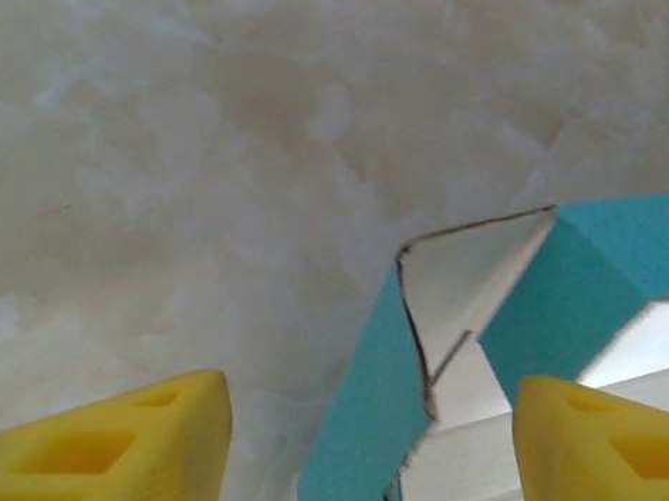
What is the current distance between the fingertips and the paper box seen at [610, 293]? 1.7 inches.
